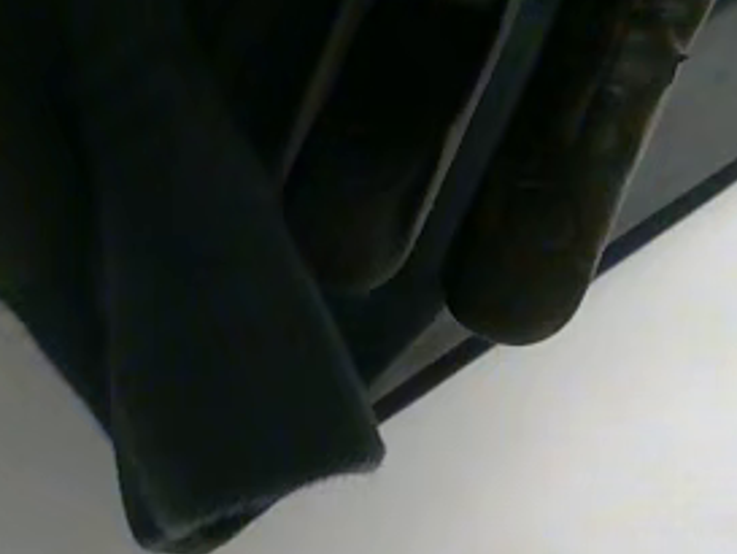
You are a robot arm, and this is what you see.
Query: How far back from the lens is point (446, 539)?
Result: 6.3 inches.
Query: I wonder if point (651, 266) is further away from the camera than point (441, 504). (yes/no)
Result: Yes.
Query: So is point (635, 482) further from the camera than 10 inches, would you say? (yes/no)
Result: No.
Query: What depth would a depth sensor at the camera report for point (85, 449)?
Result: 5.2 inches.
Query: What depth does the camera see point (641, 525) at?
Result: 7.1 inches.
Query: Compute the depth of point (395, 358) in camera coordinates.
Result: 6.3 inches.
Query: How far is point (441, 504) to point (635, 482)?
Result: 1.5 inches.
